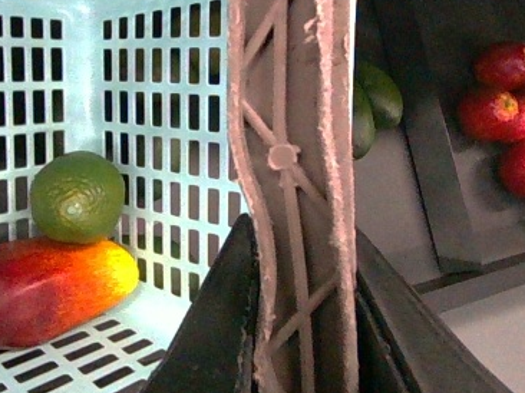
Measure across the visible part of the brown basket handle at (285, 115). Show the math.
Actual size: about 1.6 cm
Edge pixels: (228, 116), (350, 115)
Size in pixels = sqrt((350 - 228)^2 + (116 - 115)^2) = 122 px
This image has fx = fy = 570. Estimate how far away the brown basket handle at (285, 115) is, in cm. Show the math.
Depth = focal length * actual size / size in pixels = 570 * 1.6 / 122 = 7.5 cm
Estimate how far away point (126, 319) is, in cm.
33.7
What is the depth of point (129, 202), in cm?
37.7
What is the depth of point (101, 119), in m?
0.39
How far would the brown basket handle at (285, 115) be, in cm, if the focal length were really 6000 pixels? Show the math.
Depth = focal length * actual size / size in pixels = 6000 * 1.6 / 122 = 78.7 cm
